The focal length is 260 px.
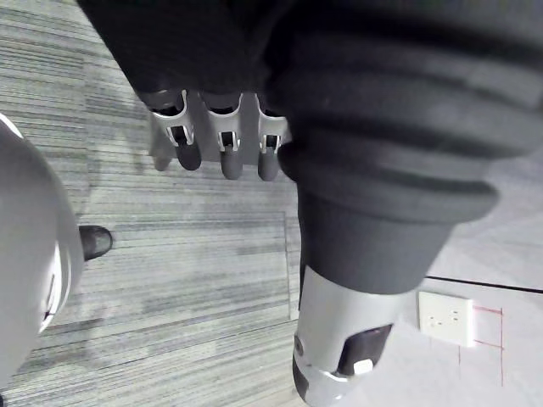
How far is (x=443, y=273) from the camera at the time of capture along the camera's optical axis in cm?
50.9

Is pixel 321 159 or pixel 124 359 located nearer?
pixel 321 159

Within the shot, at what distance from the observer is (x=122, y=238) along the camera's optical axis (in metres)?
0.547

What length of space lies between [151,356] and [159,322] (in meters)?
0.076

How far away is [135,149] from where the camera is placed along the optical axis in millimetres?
556

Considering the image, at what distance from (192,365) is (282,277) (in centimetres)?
31.6

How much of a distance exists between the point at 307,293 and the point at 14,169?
0.157 metres

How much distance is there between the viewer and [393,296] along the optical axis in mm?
65

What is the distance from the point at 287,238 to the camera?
764 mm

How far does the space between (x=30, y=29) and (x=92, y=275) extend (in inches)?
19.05

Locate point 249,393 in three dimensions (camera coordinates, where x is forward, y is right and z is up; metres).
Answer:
(0.702, -0.075, -0.505)

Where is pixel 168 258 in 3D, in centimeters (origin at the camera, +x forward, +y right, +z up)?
(59.4, -25.3, -11.1)

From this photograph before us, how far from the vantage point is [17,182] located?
128 mm

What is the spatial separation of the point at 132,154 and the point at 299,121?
1.946ft

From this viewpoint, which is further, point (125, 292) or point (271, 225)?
point (271, 225)

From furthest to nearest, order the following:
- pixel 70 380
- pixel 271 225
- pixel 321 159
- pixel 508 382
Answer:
pixel 271 225 > pixel 70 380 > pixel 508 382 > pixel 321 159

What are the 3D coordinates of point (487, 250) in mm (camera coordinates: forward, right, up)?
(447, 371, -70)

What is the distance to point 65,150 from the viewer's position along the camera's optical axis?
1.627ft

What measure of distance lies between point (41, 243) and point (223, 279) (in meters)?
0.544

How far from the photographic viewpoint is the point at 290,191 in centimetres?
77.1

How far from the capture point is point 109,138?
532mm

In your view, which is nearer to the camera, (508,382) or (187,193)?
(508,382)

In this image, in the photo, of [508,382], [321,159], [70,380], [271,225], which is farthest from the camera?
[271,225]
